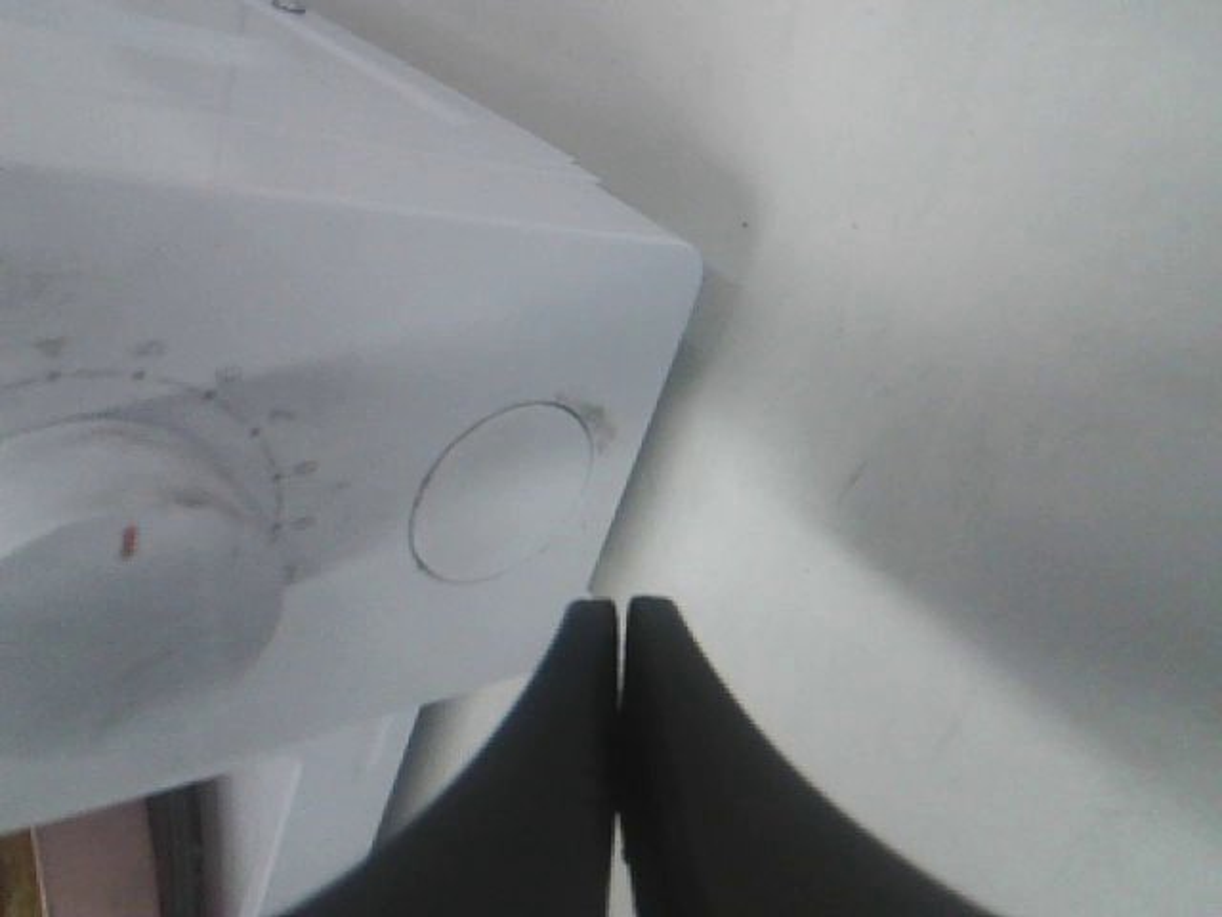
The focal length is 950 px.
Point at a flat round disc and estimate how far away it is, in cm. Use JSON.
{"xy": [501, 493], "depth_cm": 15.4}
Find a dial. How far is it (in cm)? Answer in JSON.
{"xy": [115, 575], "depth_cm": 9.9}
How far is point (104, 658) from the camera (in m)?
0.103
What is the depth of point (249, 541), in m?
0.107
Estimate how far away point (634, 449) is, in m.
0.171
